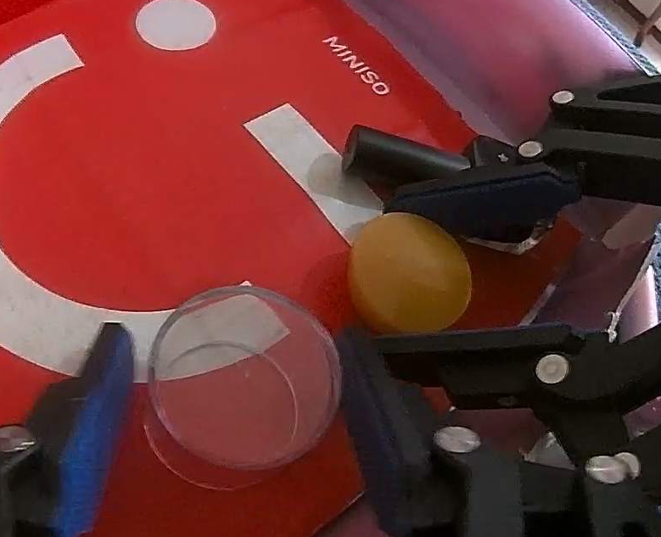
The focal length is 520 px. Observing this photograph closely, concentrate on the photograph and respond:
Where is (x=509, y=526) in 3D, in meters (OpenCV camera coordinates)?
(0.026, 0.036, 0.064)

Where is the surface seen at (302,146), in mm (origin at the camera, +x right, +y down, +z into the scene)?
(-9, -41, 175)

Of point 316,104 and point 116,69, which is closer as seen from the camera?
point 116,69

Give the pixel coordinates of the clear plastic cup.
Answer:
[243,385]

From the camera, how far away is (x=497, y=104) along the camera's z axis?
0.694 feet

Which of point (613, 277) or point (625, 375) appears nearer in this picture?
point (625, 375)

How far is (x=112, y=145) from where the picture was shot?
0.494 feet

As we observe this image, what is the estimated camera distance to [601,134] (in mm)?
138

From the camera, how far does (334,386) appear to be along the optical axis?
10.4cm

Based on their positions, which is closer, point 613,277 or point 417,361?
point 417,361

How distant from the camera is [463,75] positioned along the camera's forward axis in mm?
216

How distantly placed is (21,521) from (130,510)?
0.167 ft

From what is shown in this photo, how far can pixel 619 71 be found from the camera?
0.164 m

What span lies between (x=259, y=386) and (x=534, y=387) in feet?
0.191

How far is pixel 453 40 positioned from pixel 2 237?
0.630 ft

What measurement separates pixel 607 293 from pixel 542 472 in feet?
0.305

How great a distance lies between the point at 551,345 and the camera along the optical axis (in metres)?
0.108

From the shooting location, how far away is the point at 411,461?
7.8cm
